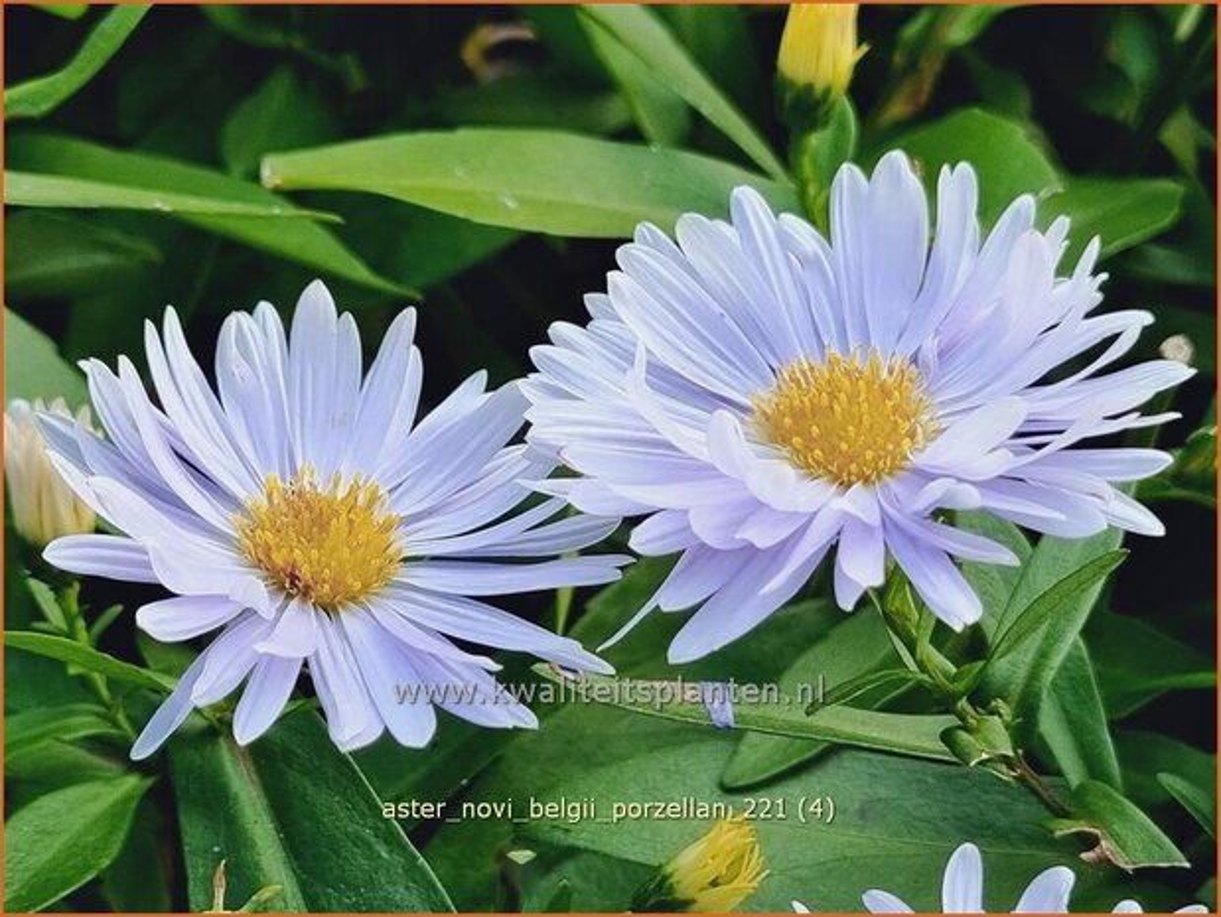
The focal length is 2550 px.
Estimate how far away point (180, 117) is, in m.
0.214
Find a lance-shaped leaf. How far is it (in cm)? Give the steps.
Location: (527, 180)
Endpoints: (263, 164), (795, 200)
Size in the image = sqrt((795 - 263)^2 + (200 - 164)^2) = 533 px
Physical size ≈ 4.0 cm
Distance from the camera = focal length * physical size / size in the image = 2550 * 4.0 / 533 = 19.1 cm
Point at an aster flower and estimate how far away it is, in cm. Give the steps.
Location: (847, 395)
Endpoints: (533, 430), (1190, 371)
Size in the image = sqrt((1190 - 533)^2 + (430 - 371)^2) = 660 px
Physical size ≈ 4.1 cm
Distance from the camera = focal length * physical size / size in the image = 2550 * 4.1 / 660 = 15.8 cm
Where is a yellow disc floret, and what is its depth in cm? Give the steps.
Location: (847, 417)
Endpoints: (754, 413), (933, 419)
Size in the image = sqrt((933 - 754)^2 + (419 - 413)^2) = 179 px
Physical size ≈ 1.1 cm
Distance from the camera = focal length * physical size / size in the image = 2550 * 1.1 / 179 = 15.7 cm
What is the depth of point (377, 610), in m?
0.159
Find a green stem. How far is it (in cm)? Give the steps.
Location: (947, 683)
Endpoints: (870, 590), (1056, 815)
Size in the image = sqrt((1056 - 870)^2 + (815 - 590)^2) = 292 px
Physical size ≈ 1.8 cm
Distance from the camera = focal length * physical size / size in the image = 2550 * 1.8 / 292 = 15.7 cm
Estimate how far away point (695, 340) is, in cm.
16.4
